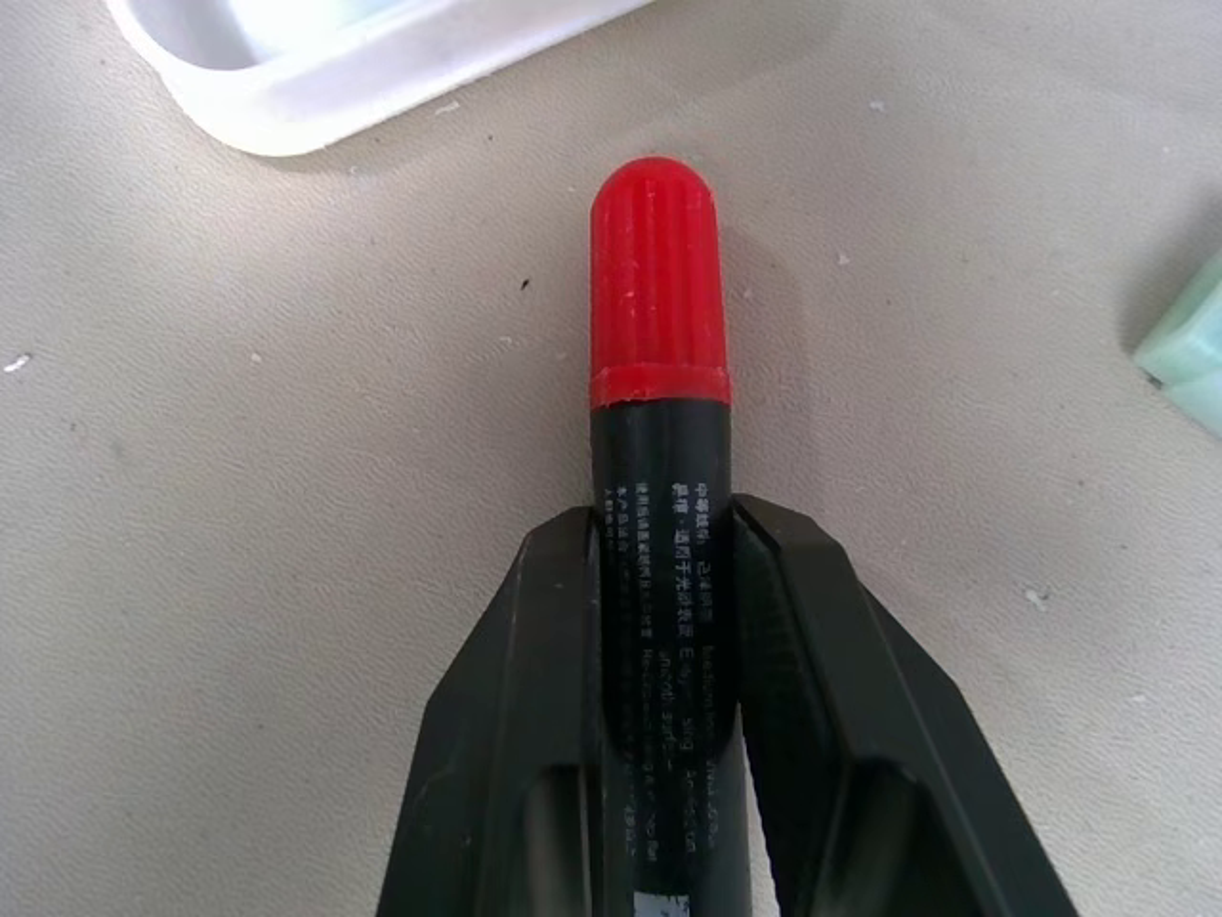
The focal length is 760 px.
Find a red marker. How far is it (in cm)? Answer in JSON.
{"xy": [659, 377], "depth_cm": 8.7}
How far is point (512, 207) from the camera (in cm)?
10.8
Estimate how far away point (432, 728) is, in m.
0.063
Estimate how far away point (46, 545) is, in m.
0.099
